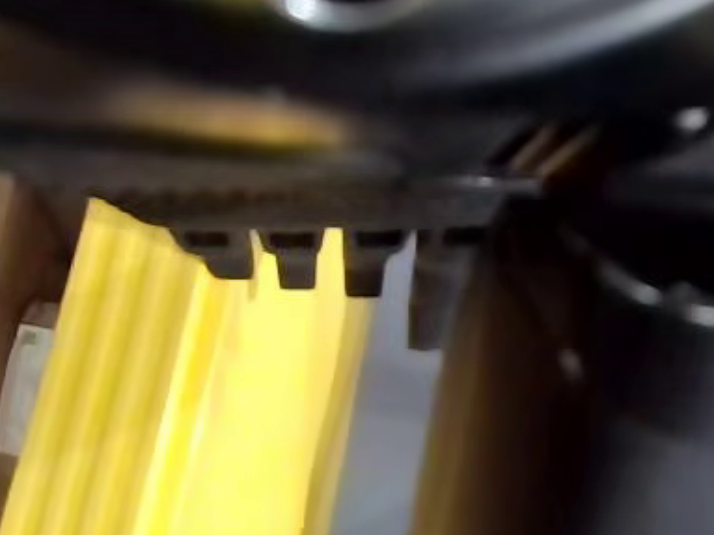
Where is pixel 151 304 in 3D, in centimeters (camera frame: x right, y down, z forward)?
(-6.7, 1.2, 17.9)

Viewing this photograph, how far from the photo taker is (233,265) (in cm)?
13.2

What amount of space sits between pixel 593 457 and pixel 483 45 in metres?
0.035

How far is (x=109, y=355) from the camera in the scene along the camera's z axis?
0.176 m

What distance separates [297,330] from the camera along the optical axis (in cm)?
29.8

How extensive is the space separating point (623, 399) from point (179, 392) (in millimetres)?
156

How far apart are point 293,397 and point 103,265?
161 millimetres

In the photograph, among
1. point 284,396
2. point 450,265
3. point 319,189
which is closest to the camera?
point 319,189

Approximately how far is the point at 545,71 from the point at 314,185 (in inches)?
0.99

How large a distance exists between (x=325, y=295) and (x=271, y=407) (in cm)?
10.6

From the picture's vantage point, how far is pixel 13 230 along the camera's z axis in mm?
421

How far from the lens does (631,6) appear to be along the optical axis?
0.153 feet

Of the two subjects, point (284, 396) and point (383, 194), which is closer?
point (383, 194)

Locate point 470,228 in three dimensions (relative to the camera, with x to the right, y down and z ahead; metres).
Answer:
(0.017, -0.005, 0.086)

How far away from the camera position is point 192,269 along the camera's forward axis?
181mm

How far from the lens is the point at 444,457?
6.4 centimetres

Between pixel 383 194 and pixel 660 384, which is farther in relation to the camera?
pixel 383 194

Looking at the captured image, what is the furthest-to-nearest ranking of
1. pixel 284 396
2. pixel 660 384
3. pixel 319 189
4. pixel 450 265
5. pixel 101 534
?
1. pixel 284 396
2. pixel 101 534
3. pixel 450 265
4. pixel 319 189
5. pixel 660 384

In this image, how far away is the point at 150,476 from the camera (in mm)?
166

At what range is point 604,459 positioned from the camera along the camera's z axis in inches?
1.83

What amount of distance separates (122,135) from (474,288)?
0.039m

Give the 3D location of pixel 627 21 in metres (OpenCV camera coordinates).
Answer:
(0.021, -0.018, 0.047)

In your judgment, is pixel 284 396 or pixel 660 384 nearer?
pixel 660 384
